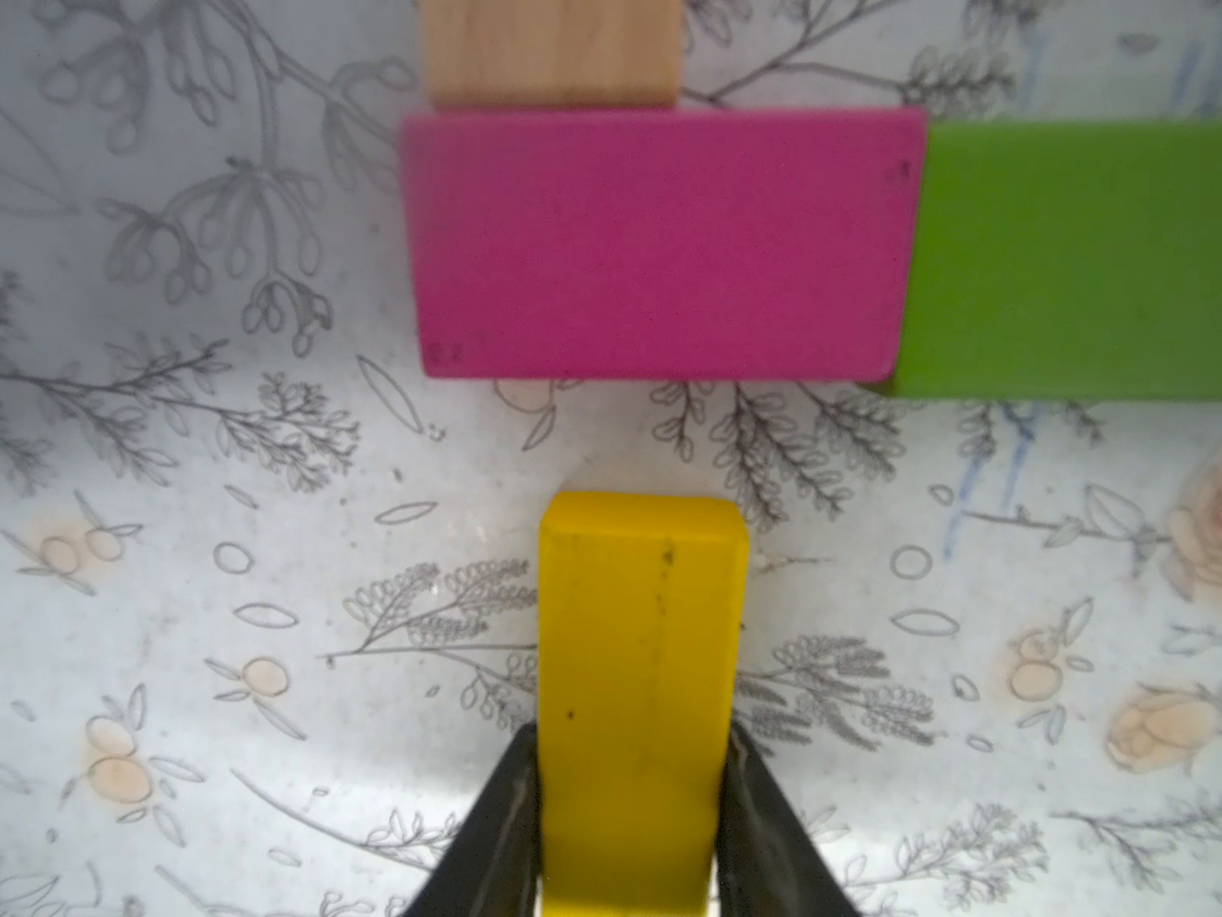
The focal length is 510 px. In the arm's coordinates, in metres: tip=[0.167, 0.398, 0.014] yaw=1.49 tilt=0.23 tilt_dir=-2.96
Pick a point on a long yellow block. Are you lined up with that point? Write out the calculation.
Long yellow block: pixel (641, 675)
Where the gripper would land: (632, 751)
Gap right in the picture: about 0.001 m
Gap up in the picture: about 0.022 m
Picture right, in the arm's axes = (cos(yaw), sin(yaw)) = (cos(1.49), sin(1.49)) = (0.081, 0.997)
Picture up, in the arm's axes = (-sin(yaw), cos(yaw)) = (-0.997, 0.081)
Move = gap right * picture right + gap up * picture up = 0.001 * (0.081, 0.997) + 0.022 * (-0.997, 0.081) = (-0.022, 0.003) m
New position = tip + move = (0.167, 0.398) + (-0.022, 0.003) = (0.145, 0.401) m
Length of the move = sqrt((-0.022)^2 + 0.003^2) = 0.022 m
Lined up (within 0.02 m)? 0.022 >= 0.02, so no
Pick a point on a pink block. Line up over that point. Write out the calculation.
Pink block: pixel (661, 244)
Where the gripper would land: (632, 751)
Gap right in the picture: about 0.004 m
Gap up in the picture: about 0.081 m
Picture right, in the arm's axes = (cos(yaw), sin(yaw)) = (cos(1.49), sin(1.49)) = (0.081, 0.997)
Picture up, in the arm's axes = (-sin(yaw), cos(yaw)) = (-0.997, 0.081)
Move = gap right * picture right + gap up * picture up = 0.004 * (0.081, 0.997) + 0.081 * (-0.997, 0.081) = (-0.080, 0.011) m
New position = tip + move = (0.167, 0.398) + (-0.080, 0.011) = (0.087, 0.409) m
Length of the move = sqrt((-0.080)^2 + 0.011^2) = 0.081 m
Lined up before moving (within 0.02 m)? 0.081 >= 0.02, so no
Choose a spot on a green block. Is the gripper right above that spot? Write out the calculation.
Green block: pixel (1140, 258)
Where the gripper would land: (632, 751)
Gap right in the picture: about 0.059 m
Gap up in the picture: about 0.079 m
Picture right, in the arm's axes = (cos(yaw), sin(yaw)) = (cos(1.49), sin(1.49)) = (0.081, 0.997)
Picture up, in the arm's axes = (-sin(yaw), cos(yaw)) = (-0.997, 0.081)
Move = gap right * picture right + gap up * picture up = 0.059 * (0.081, 0.997) + 0.079 * (-0.997, 0.081) = (-0.074, 0.065) m
New position = tip + move = (0.167, 0.398) + (-0.074, 0.065) = (0.093, 0.463) m
Length of the move = sqrt((-0.074)^2 + 0.065^2) = 0.098 m
Lined up (within 0.02 m)? 0.098 >= 0.02, so no
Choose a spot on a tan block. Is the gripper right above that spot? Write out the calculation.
Tan block: pixel (550, 50)
Where the gripper would land: (632, 751)
Gap right in the picture: about -0.010 m
Gap up in the picture: about 0.099 m
Picture right, in the arm's axes = (cos(yaw), sin(yaw)) = (cos(1.49), sin(1.49)) = (0.081, 0.997)
Picture up, in the arm's axes = (-sin(yaw), cos(yaw)) = (-0.997, 0.081)
Move = gap right * picture right + gap up * picture up = -0.010 * (0.081, 0.997) + 0.099 * (-0.997, 0.081) = (-0.100, -0.002) m
New position = tip + move = (0.167, 0.398) + (-0.100, -0.002) = (0.067, 0.396) m
Length of the move = sqrt((-0.100)^2 + (-0.002)^2) = 0.100 m
Lined up (within 0.02 m)? 0.100 >= 0.02, so no
